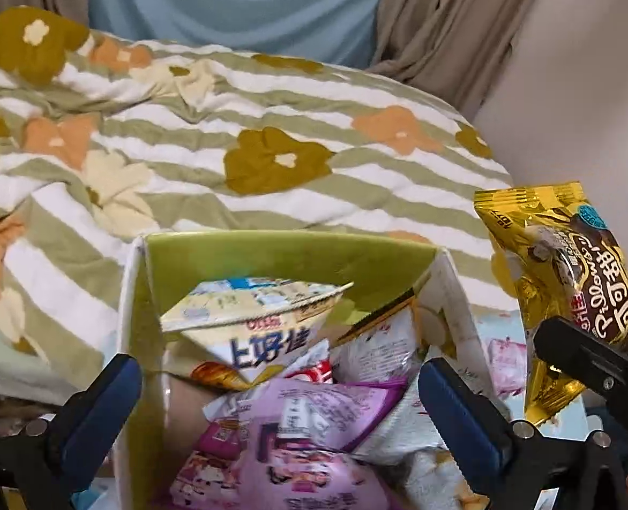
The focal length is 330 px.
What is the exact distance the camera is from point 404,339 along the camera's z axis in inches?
9.13

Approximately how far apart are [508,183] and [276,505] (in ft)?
3.842

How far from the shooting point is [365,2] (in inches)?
42.33

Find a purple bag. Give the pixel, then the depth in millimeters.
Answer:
(283, 450), 139 millimeters

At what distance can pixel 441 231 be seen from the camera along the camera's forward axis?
0.772 metres

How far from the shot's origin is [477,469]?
0.063m

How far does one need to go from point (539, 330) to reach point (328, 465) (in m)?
0.114

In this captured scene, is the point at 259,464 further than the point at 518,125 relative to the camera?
No

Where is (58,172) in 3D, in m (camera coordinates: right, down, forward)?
(-0.480, -0.164, 0.473)

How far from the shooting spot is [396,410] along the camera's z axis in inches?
6.05

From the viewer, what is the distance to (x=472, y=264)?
744 mm

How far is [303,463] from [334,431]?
0.024 meters

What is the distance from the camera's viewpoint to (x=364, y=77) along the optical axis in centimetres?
105.8

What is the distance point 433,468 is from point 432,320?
16.3 cm

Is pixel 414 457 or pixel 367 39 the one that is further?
pixel 367 39

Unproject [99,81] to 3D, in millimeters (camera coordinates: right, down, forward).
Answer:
(-522, -446, 613)

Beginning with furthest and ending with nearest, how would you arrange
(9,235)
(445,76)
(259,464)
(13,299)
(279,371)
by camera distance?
(445,76) > (9,235) > (13,299) > (279,371) > (259,464)

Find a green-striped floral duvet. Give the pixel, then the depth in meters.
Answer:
(230,151), 0.685 meters

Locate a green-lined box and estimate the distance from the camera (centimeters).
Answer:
[283,258], 24.9 centimeters

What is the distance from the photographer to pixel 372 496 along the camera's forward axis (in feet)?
0.420
